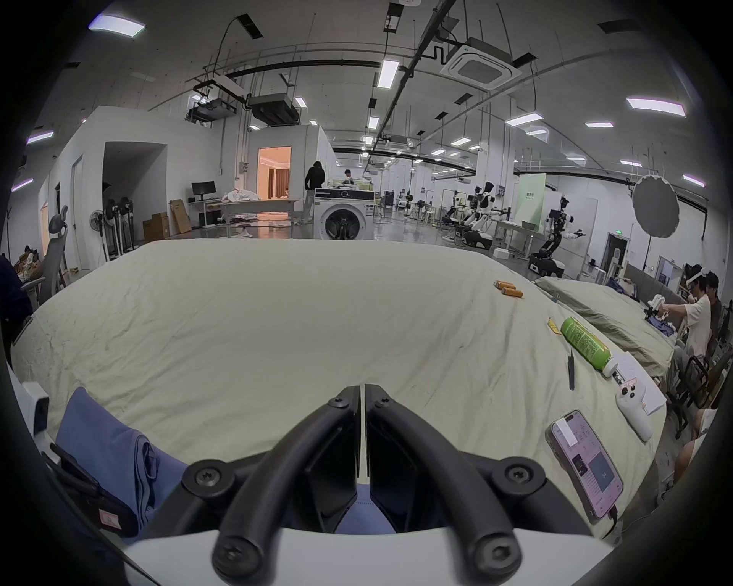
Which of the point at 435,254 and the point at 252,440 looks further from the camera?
the point at 435,254

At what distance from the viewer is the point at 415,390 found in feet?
0.84

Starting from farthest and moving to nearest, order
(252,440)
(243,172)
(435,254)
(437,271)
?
(243,172) → (435,254) → (437,271) → (252,440)

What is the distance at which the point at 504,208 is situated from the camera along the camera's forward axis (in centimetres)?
586.2

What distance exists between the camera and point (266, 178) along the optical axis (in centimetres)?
624.0

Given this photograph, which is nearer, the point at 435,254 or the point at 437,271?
the point at 437,271

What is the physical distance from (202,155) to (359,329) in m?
7.25

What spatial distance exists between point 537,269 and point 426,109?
787.0 cm

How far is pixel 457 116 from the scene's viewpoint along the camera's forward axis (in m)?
5.40

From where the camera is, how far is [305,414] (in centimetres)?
21.1

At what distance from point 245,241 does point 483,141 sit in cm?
782.5

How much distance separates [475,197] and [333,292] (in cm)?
601.1

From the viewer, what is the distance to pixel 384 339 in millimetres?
349

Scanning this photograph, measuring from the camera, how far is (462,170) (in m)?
6.90

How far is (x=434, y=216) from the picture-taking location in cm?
737.0

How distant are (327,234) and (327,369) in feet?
6.63

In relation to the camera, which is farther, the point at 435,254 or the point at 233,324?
the point at 435,254

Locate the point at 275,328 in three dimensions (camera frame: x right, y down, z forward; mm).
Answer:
(-155, 59, 346)

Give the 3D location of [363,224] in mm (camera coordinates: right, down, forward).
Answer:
(-36, -693, 2106)

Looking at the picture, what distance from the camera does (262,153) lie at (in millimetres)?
5740

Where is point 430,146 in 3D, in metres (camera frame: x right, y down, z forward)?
(2.519, -5.822, 7.098)

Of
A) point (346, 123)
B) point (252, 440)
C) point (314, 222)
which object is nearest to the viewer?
point (252, 440)

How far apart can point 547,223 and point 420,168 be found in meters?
5.45
